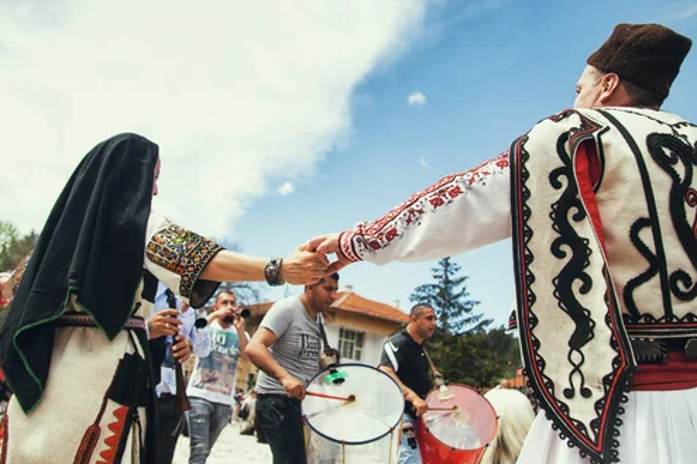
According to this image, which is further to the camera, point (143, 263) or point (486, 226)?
point (143, 263)

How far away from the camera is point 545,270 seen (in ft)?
5.66

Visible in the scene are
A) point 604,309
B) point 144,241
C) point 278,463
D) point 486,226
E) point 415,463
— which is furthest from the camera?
point 415,463

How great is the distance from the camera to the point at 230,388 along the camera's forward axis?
236 inches

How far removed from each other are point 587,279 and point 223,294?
599 centimetres

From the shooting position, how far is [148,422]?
231 centimetres

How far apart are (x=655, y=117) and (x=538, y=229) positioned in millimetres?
647

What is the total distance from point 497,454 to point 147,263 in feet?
28.7

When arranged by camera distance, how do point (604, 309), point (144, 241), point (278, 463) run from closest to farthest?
1. point (604, 309)
2. point (144, 241)
3. point (278, 463)

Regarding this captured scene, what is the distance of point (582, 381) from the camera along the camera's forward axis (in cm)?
161

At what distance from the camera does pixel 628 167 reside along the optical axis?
1.75 metres

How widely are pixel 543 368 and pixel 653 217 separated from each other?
0.57 meters

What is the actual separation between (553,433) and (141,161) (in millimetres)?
1913

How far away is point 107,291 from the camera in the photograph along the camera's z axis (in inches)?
84.5

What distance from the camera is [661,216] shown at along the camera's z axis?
5.61 feet

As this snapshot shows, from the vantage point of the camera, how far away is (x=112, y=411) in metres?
2.09

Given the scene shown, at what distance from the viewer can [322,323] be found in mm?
5521

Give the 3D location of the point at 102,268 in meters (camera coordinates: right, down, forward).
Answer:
(-0.97, 0.14, 2.16)

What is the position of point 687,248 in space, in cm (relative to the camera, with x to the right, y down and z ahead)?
(104, 5, 172)

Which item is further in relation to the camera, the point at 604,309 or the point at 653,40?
the point at 653,40

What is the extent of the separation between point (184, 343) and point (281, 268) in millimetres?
1815

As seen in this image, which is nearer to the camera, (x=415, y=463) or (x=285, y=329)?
(x=285, y=329)

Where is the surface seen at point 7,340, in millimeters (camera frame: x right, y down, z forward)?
(-1312, 418, 2123)
